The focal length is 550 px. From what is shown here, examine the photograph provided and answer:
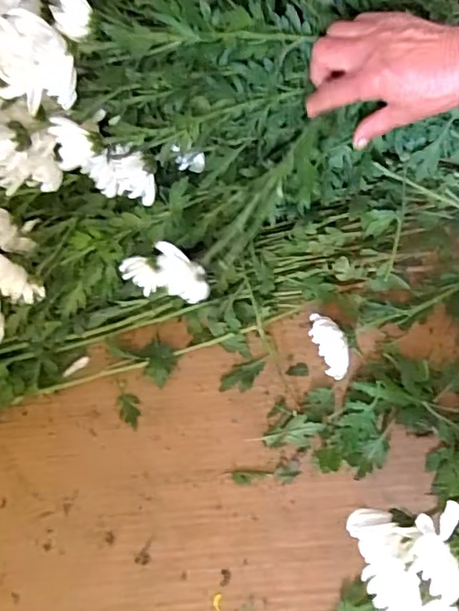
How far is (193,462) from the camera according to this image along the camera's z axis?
1.649 feet

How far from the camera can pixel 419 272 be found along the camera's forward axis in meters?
0.555

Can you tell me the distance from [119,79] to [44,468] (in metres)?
0.346

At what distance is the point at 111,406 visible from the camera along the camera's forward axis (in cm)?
54.0

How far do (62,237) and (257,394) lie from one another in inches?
9.18

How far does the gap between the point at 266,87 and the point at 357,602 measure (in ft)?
1.418

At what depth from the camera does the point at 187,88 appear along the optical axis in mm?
463

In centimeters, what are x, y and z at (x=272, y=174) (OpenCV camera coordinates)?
(4.1, -11.9, 48.3)

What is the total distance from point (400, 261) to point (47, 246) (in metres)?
0.347

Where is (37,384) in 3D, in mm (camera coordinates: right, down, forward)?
(-178, 74, 548)

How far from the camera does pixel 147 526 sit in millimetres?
481

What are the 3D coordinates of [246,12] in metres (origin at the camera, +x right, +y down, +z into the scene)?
(0.016, -0.238, 0.430)

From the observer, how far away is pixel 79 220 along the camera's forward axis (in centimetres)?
53.2

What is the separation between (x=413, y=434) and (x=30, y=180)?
42.2 cm

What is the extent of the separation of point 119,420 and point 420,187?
0.383 meters

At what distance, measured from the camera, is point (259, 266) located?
564mm

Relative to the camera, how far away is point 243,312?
0.565 m

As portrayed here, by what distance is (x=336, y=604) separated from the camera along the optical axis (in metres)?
0.429
